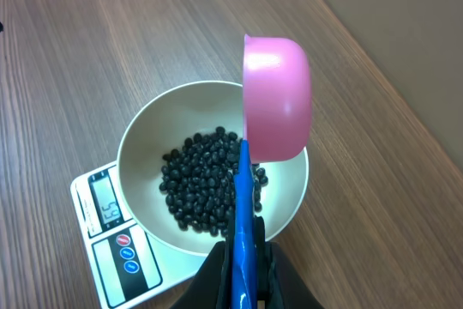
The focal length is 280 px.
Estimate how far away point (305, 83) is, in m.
0.135
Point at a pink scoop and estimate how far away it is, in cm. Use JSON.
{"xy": [275, 71], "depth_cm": 13.2}
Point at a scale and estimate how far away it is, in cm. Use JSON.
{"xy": [138, 267], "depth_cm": 27.7}
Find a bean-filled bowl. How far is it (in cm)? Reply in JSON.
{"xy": [178, 148], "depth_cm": 31.2}
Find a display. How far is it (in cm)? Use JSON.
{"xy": [110, 211], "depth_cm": 29.8}
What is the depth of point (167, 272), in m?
0.276
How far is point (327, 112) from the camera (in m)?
0.406
